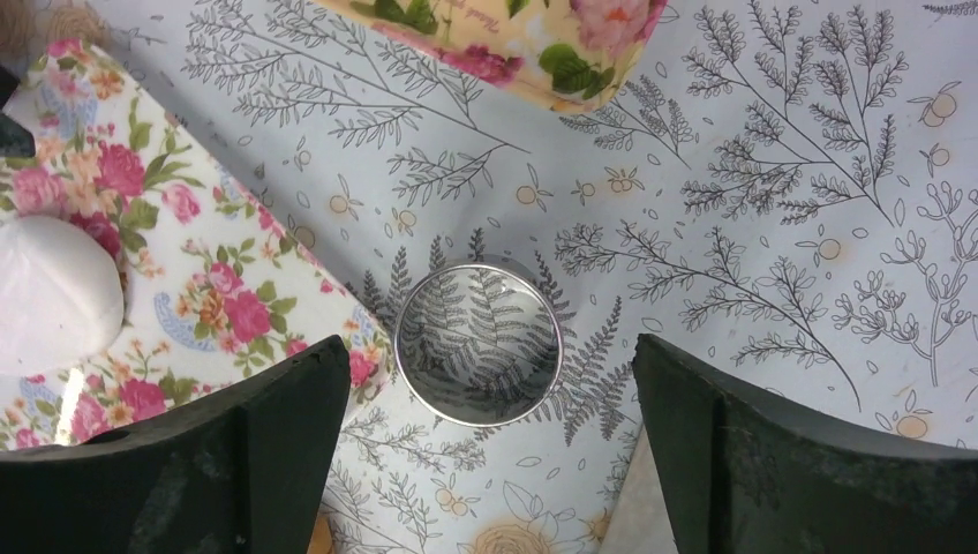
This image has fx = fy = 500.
Should a rope on the floral tray at pixel (235, 299) be pulled rightwards to centre it in the frame?
Answer:
Yes.
Turning the picture 90 degrees clockwise into portrait, which half would hold the dough, the bottom or top?
Answer:
Top.
Which way should a virtual pan shift the view, left or right, so that the dough drifts toward the edge?
Answer:
Right.
